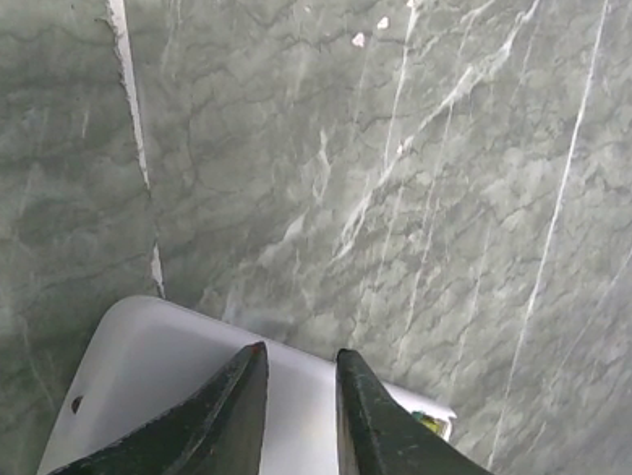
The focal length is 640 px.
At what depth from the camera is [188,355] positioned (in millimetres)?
150

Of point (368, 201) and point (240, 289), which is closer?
point (240, 289)

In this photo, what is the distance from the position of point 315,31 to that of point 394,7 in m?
0.03

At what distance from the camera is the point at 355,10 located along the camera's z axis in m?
0.18

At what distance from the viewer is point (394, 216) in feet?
0.66

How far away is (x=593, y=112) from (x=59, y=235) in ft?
0.74

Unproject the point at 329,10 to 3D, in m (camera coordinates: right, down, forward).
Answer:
(0.004, -0.060, 0.174)

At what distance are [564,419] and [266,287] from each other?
197 mm

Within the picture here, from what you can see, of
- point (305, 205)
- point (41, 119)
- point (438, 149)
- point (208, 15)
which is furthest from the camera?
point (438, 149)

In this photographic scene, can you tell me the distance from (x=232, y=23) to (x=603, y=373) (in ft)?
0.86

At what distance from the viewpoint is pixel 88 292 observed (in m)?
0.14

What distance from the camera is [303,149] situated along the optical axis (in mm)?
175

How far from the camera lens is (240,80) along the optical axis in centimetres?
16.0

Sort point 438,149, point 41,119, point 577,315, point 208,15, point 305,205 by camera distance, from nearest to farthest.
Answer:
point 41,119 → point 208,15 → point 305,205 → point 438,149 → point 577,315

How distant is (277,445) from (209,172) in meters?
0.08

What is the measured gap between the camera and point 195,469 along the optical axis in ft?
0.26

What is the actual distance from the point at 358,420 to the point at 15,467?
85 millimetres

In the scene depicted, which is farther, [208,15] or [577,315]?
[577,315]

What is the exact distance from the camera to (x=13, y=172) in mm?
129

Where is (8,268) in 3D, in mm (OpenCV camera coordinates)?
(-63, 6, 131)

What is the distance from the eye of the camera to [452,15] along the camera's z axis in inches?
8.09

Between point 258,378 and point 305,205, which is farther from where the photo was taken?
point 305,205

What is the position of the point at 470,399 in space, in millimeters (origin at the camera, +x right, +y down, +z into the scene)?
(61, 64, 245)
